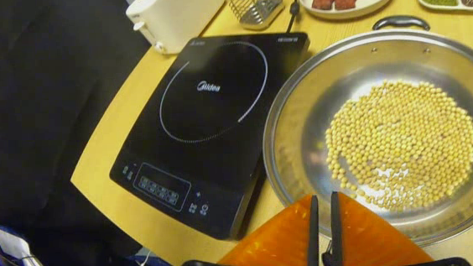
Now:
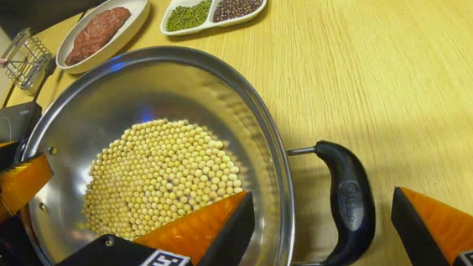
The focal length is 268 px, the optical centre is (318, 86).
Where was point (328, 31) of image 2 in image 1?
out of view
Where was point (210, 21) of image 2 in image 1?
[464, 5]
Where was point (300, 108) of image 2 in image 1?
out of view
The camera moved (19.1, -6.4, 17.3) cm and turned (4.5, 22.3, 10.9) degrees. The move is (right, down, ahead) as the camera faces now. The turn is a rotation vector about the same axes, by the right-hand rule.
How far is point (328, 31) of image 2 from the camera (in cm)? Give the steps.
In image 1: out of view, so can't triangulate
Depth by eye ≈ 29.8 cm
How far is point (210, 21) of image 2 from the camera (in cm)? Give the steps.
In image 1: (464, 5)
Lens distortion: too large to triangulate
Depth by eye ≈ 31.4 cm
